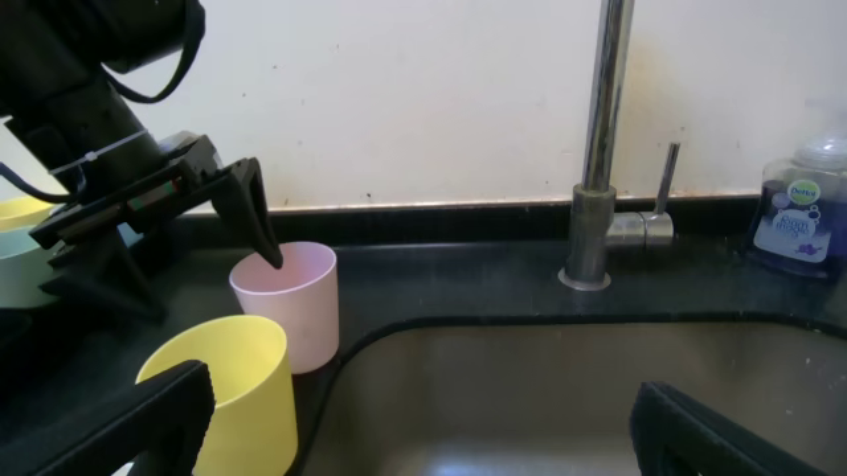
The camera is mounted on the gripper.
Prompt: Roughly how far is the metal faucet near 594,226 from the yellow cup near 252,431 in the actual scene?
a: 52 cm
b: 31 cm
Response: b

